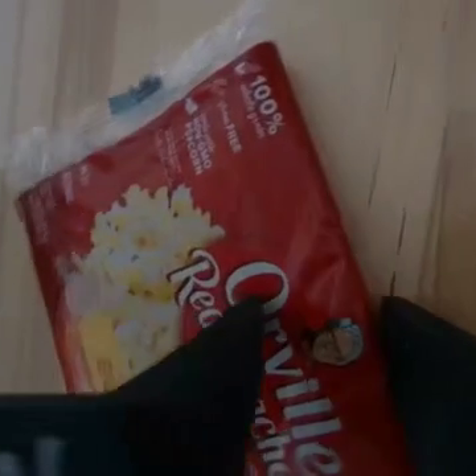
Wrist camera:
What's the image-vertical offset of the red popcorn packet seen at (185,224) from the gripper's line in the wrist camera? Up 0.8 in.
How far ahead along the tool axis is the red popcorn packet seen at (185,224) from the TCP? Roughly 0.4 in.
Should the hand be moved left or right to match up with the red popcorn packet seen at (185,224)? Left.
